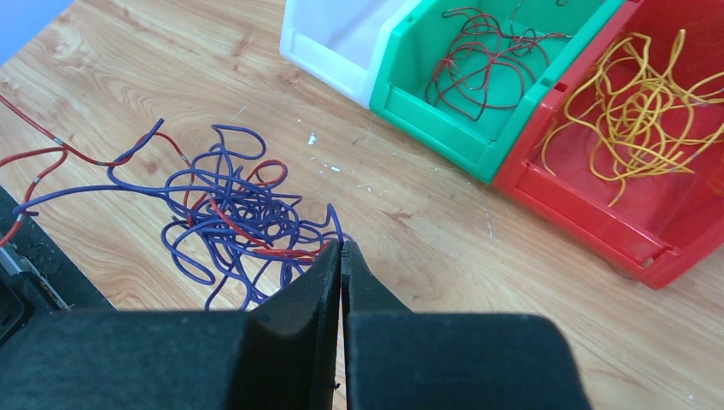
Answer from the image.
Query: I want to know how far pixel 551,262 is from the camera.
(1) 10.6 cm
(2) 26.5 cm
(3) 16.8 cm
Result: (2) 26.5 cm
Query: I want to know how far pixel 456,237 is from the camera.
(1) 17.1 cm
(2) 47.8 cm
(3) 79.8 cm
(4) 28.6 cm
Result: (4) 28.6 cm
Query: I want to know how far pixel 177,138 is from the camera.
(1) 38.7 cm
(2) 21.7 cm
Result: (1) 38.7 cm
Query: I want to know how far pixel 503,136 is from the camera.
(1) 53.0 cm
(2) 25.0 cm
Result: (2) 25.0 cm
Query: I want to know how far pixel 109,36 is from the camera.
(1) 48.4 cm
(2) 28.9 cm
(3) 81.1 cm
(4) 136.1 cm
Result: (1) 48.4 cm
